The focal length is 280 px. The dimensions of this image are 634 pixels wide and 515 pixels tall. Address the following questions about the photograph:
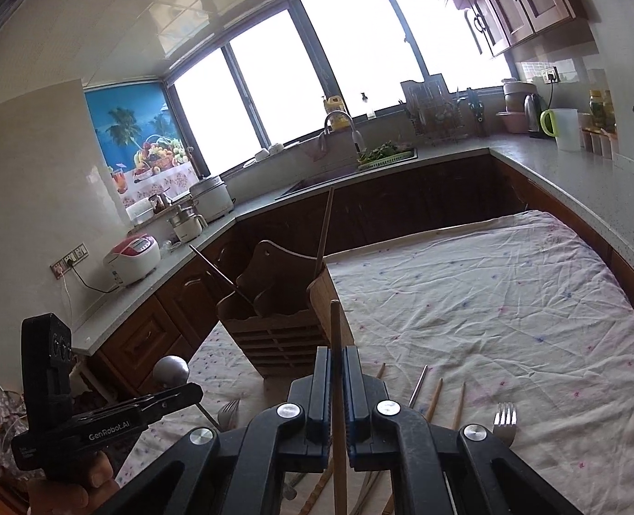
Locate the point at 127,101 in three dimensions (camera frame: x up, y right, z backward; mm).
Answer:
(1276, -1524, -1639)

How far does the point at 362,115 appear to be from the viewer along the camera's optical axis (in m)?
1.74

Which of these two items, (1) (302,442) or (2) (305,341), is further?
(2) (305,341)

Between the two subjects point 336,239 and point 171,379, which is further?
point 336,239

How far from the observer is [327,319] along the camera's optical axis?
324 mm

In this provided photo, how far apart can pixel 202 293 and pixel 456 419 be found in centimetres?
130.6

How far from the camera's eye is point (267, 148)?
2130 millimetres

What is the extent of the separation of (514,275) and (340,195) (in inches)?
42.33

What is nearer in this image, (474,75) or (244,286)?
(244,286)

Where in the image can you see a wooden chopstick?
(337,407)

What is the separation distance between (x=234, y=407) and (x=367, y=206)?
1168 millimetres

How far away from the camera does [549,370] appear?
214 millimetres

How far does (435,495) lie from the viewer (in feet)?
0.13

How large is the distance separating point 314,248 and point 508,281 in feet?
4.08

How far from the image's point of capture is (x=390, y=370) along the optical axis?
0.33m

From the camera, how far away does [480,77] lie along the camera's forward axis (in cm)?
137.2

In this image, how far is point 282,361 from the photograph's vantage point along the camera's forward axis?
1.197 ft

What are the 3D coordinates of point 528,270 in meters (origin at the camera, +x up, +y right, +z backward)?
(-0.014, 0.342, -0.366)
